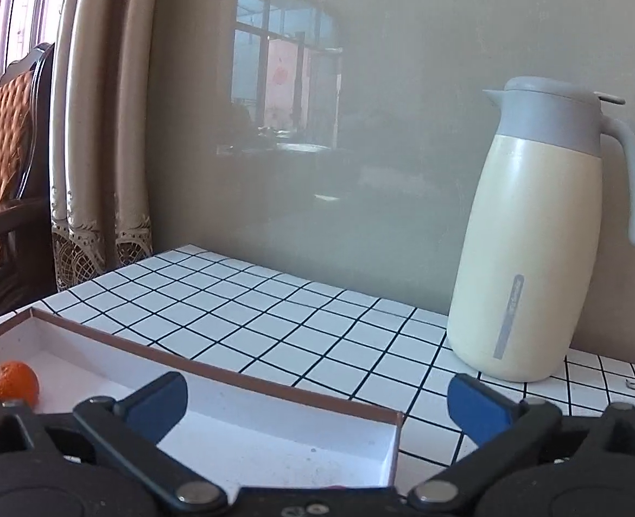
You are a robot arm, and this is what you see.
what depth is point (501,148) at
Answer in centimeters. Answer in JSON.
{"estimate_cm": 31.8}
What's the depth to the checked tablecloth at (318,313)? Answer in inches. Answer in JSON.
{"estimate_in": 17.5}
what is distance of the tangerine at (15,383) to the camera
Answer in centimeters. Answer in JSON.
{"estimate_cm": 22.5}
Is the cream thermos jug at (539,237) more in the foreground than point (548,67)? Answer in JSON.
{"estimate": true}
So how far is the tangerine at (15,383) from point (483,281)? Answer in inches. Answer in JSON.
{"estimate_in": 15.3}
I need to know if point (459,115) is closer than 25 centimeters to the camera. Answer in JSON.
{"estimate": false}
